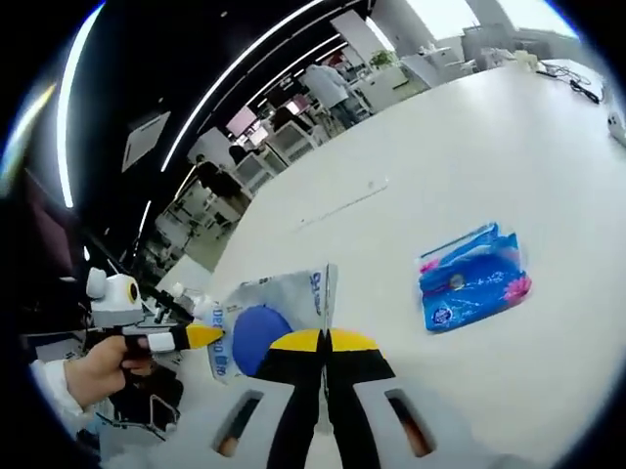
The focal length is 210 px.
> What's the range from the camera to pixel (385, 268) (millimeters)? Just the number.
287
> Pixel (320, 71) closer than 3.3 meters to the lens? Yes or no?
yes
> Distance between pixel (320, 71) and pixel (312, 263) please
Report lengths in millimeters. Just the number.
2513
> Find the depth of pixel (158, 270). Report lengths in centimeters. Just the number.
444.3
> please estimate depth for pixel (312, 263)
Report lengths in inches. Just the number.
15.9
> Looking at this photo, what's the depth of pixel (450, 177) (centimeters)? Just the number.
30.5
